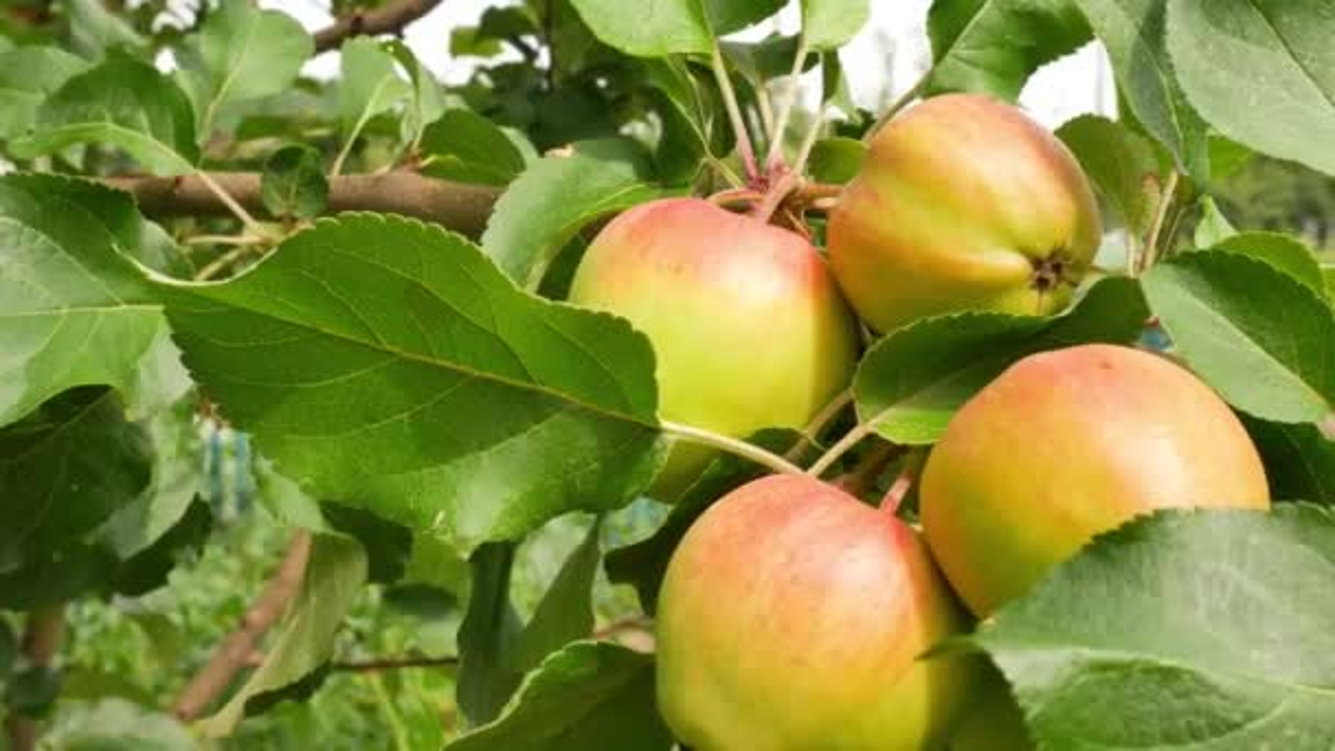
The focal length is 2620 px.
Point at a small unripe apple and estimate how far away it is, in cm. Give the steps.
Position in the image: (1077, 464)
Edges: (923, 521), (1226, 407)
Apparent size = sqrt((1226 - 923)^2 + (521 - 407)^2) = 324 px
Physical size: about 5.0 cm
Depth = focal length * physical size / apparent size = 2620 * 5.0 / 324 = 40.4 cm
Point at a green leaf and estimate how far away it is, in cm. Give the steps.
Position in the image: (424, 374)
Edges: (161, 290), (657, 453)
Apparent size = sqrt((657 - 161)^2 + (453 - 290)^2) = 522 px
Physical size: about 8.9 cm
Depth = focal length * physical size / apparent size = 2620 * 8.9 / 522 = 44.7 cm
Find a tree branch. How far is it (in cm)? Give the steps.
Position in the image: (341, 194)
Edges: (104, 181), (495, 203)
Apparent size = sqrt((495 - 104)^2 + (203 - 181)^2) = 392 px
Physical size: about 9.4 cm
Depth = focal length * physical size / apparent size = 2620 * 9.4 / 392 = 62.8 cm
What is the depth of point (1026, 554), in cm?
40.0
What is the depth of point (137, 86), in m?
0.636
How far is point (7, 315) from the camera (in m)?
0.553
